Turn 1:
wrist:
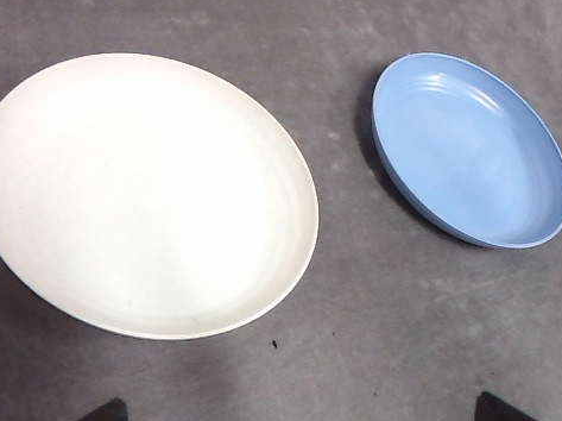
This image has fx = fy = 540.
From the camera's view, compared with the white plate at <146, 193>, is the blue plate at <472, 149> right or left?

right

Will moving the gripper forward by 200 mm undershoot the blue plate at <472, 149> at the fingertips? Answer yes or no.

yes

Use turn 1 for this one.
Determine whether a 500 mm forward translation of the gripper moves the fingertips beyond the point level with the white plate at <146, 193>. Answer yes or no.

yes

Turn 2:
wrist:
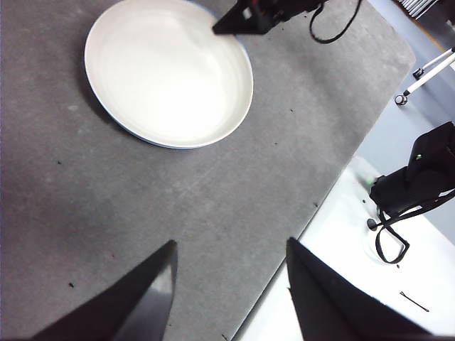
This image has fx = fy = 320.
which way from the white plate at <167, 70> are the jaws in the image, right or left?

right

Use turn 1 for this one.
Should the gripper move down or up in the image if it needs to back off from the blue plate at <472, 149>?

down

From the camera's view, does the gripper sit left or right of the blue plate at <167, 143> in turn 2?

right

